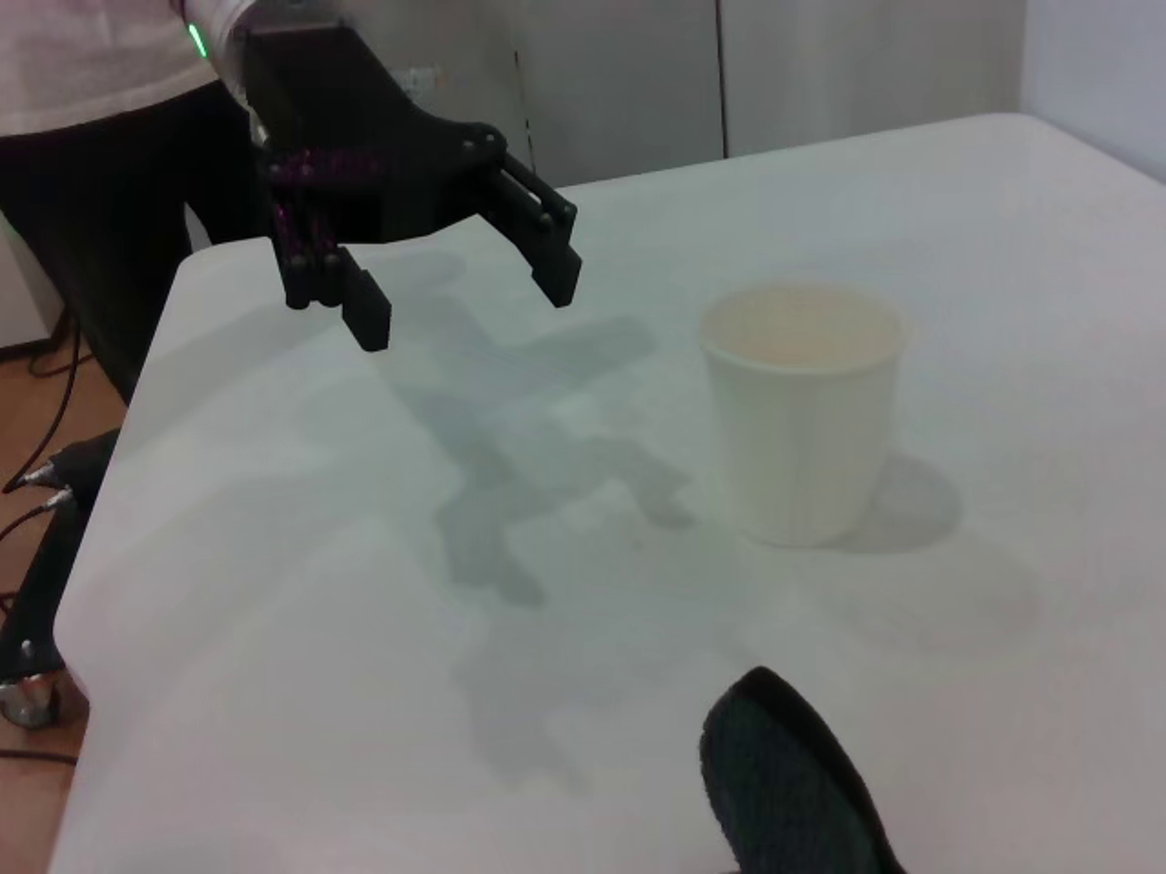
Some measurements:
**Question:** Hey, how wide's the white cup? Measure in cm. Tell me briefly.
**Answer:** The white cup: about 6.3 cm.

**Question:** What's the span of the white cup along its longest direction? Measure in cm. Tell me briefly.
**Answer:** My estimate is 10.1 cm.

